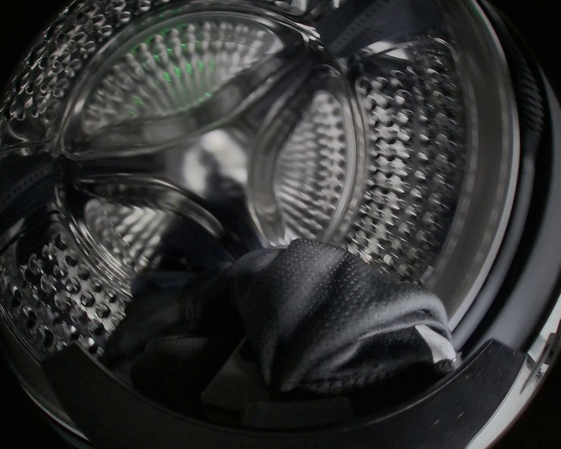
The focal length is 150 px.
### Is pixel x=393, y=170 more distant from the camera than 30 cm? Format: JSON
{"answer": false}

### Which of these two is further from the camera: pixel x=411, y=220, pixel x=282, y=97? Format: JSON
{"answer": "pixel x=411, y=220"}

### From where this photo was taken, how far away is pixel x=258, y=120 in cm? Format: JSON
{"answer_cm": 15.5}

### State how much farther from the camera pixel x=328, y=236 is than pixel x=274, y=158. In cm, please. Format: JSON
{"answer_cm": 10.1}

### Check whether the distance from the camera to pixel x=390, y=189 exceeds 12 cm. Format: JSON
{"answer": true}

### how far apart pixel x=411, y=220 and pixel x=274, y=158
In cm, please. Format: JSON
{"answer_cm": 22.2}

